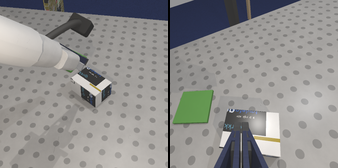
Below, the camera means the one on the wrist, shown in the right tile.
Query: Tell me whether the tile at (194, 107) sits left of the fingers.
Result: Yes.
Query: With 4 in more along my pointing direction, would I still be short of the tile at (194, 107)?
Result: Yes.
